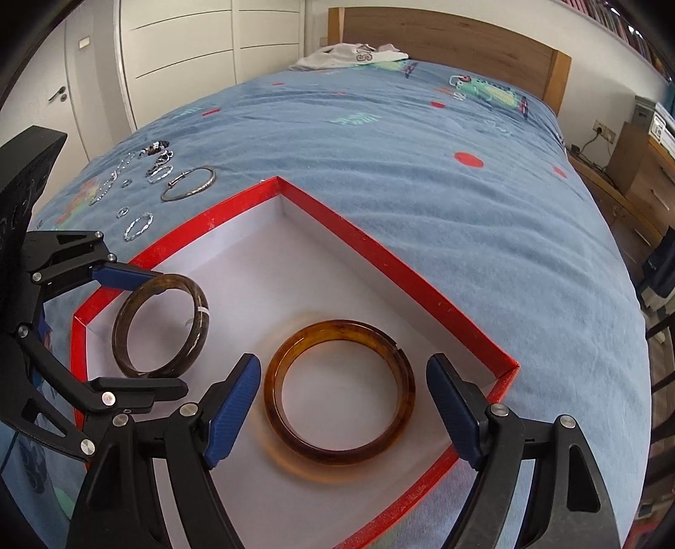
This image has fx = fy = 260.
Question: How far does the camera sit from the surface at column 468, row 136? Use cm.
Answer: Its depth is about 37.7 cm.

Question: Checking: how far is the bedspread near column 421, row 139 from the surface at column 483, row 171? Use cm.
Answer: Somewhere around 10.7 cm.

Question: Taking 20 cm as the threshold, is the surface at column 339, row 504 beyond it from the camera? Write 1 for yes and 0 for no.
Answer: 0

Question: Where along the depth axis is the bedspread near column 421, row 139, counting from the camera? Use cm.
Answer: Around 32.7 cm.

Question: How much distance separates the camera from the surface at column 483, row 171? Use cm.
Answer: Approximately 27.8 cm.

